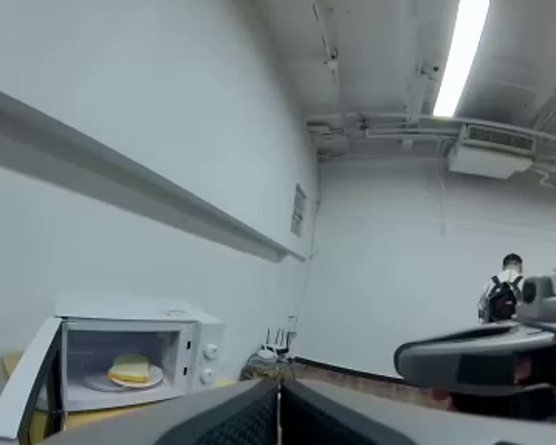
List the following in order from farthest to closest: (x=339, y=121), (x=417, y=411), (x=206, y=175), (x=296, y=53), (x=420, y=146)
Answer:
(x=420, y=146)
(x=339, y=121)
(x=296, y=53)
(x=206, y=175)
(x=417, y=411)

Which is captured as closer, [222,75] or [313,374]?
[222,75]

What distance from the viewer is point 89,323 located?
0.412m

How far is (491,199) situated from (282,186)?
308.8cm

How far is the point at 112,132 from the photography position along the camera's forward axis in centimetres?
76.3

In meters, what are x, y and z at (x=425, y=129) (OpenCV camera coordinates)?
(1.916, -1.284, 2.775)

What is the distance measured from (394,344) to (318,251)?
65.65 inches

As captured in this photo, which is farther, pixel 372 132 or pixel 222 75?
pixel 372 132

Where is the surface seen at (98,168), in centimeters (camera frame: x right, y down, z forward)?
(-75.6, -25.6, 85.9)

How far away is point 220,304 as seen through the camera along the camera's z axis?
66.29 inches

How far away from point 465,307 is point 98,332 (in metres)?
3.695

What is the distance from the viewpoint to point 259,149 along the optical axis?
1875 mm

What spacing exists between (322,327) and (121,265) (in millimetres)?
2746

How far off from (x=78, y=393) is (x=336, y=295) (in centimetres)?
304.8

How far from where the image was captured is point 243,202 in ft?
5.524

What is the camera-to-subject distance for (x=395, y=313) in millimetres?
2729

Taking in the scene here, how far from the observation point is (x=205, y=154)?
4.210 ft

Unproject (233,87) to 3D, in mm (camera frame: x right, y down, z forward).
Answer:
(-295, -915, 1497)

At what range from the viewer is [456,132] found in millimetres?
2616

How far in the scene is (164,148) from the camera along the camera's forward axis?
3.331 feet

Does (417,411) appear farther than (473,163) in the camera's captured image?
No

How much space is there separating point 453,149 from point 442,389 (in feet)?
12.271

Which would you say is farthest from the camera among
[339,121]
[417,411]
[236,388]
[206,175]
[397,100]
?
[339,121]
